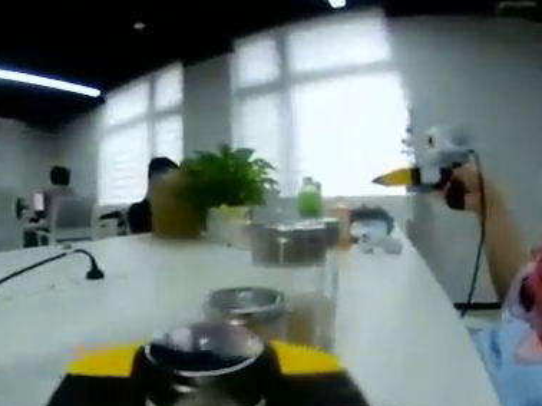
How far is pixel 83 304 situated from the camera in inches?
13.32

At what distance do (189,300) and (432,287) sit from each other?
0.385 m

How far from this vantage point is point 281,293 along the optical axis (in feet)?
0.528

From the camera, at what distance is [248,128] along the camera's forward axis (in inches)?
114.46

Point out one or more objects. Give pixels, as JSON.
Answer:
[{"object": "taller clear jar", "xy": [300, 268]}]

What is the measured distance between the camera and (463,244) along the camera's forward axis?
81.71 inches

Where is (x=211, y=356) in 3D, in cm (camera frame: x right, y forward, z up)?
(-1.8, 9.0, -5.2)

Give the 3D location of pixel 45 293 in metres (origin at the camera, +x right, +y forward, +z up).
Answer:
(-0.351, 0.360, -0.145)

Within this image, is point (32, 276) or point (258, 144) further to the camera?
point (258, 144)

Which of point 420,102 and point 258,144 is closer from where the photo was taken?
point 420,102

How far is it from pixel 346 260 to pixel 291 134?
2182 mm

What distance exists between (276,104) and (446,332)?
2.750 meters

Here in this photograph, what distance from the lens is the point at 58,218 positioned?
79.18 inches

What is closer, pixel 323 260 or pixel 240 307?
pixel 240 307

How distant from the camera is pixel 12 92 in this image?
10.459 feet

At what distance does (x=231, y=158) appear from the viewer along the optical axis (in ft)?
3.626

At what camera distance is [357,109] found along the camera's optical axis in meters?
2.479

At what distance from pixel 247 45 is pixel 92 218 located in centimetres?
234.9
